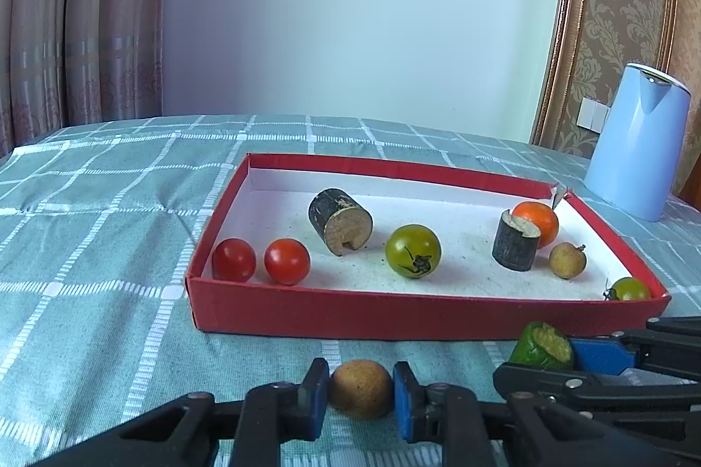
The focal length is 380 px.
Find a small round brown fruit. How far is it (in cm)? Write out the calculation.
Pixel: (360, 387)
Edge pixels: (360, 359), (360, 419)
Apparent size = 419 - 359 = 60 px
Real size ≈ 2.3 cm
Distance = focal length · real size / apparent size = 380 · 2.3 / 60 = 14.6 cm
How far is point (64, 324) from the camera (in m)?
0.16
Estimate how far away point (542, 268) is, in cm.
27.9
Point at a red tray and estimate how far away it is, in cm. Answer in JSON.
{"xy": [349, 295], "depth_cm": 16.9}
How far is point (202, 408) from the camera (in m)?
0.09
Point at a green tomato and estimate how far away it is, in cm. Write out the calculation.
Pixel: (412, 249)
Edge pixels: (385, 251), (441, 251)
Apparent size = 441 - 385 = 56 px
Real size ≈ 3.4 cm
Distance = focal length · real size / apparent size = 380 · 3.4 / 56 = 23.1 cm
